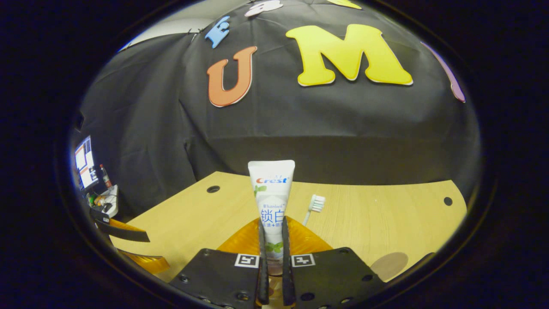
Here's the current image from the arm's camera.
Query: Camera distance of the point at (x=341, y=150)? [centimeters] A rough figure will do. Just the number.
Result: 38
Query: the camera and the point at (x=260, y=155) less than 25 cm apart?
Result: no
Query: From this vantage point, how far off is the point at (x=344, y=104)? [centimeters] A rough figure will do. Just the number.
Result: 33
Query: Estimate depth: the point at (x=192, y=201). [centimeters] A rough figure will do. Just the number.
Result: 42
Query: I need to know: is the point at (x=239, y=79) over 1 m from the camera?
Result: no
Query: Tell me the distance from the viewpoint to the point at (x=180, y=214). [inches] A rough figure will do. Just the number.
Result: 13
